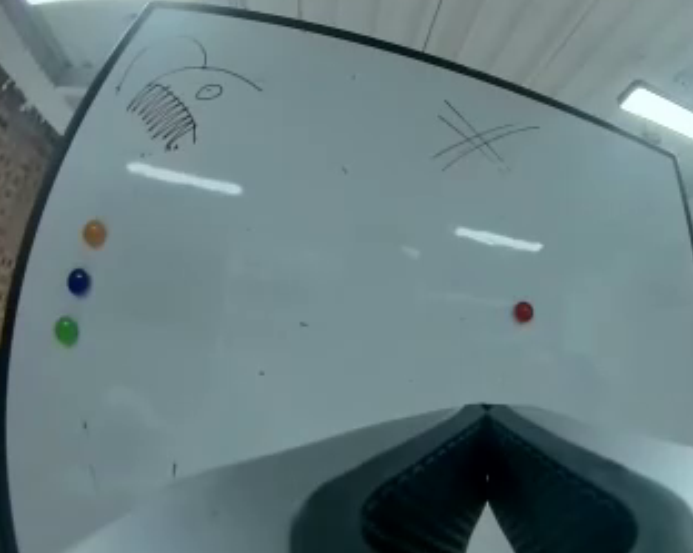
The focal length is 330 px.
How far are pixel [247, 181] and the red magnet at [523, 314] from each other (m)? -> 0.411 m
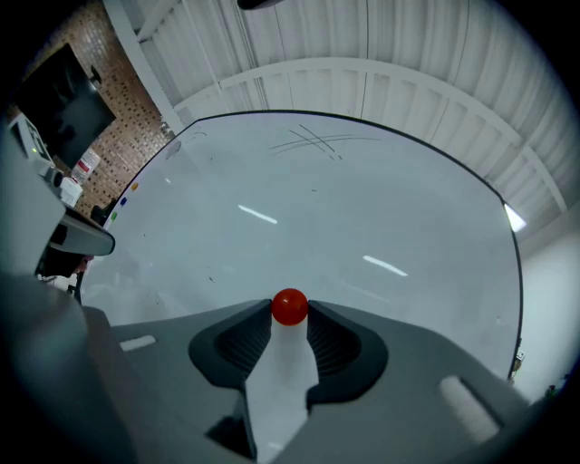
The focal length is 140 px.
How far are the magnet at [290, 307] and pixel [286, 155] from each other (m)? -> 0.229 m
